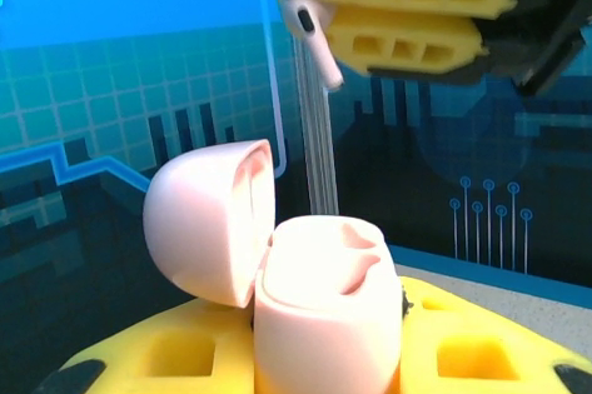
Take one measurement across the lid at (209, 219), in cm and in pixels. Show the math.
Actual size: about 2.2 cm
Edge pixels: (209, 148), (209, 299)
Apparent size = 299 - 148 = 151 px
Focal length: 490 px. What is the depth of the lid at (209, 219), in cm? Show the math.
Depth = focal length * actual size / apparent size = 490 * 2.2 / 151 = 7.1 cm
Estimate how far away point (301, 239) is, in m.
0.08
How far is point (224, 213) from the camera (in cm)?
6.4
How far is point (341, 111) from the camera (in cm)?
87.4
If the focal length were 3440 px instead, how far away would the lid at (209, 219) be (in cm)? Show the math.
Depth = focal length * actual size / apparent size = 3440 * 2.2 / 151 = 50.1 cm
